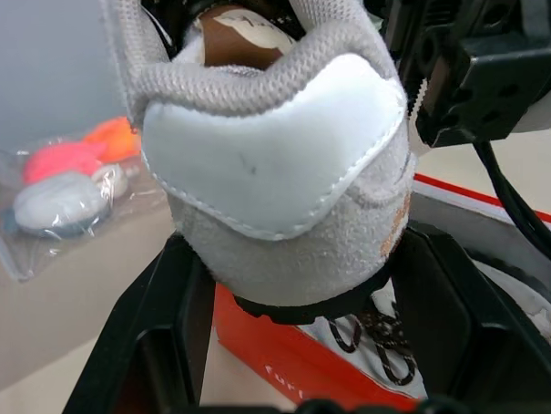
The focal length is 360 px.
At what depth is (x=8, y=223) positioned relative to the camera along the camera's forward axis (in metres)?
0.354

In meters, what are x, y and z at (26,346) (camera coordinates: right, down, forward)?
(-0.185, 0.105, 0.263)

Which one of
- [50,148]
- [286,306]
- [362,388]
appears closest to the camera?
[286,306]

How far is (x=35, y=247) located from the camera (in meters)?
0.338

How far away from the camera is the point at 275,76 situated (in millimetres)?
54

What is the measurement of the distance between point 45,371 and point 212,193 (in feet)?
0.867

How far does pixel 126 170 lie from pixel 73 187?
0.190ft

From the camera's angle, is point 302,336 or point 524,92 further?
point 302,336

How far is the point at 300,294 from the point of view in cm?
7.5

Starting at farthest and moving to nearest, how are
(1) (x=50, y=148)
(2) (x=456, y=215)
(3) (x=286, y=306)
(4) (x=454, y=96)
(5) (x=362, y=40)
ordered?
1. (1) (x=50, y=148)
2. (2) (x=456, y=215)
3. (4) (x=454, y=96)
4. (3) (x=286, y=306)
5. (5) (x=362, y=40)

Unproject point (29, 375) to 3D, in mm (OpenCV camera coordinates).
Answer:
(-171, 117, 244)

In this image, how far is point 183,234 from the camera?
7.1 centimetres

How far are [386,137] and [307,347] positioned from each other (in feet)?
0.458

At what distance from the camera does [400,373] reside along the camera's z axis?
0.720ft

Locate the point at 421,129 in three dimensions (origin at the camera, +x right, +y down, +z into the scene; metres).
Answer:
(0.050, -0.027, 0.123)

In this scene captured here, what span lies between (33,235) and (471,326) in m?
0.390

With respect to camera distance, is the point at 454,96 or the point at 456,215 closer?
the point at 454,96

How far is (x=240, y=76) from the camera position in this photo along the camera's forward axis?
0.056 m

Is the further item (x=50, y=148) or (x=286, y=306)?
(x=50, y=148)

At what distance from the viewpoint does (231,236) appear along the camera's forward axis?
0.066 meters

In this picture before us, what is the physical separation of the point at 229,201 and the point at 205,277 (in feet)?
0.071

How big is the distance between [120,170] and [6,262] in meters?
0.137

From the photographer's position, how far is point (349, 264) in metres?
0.071
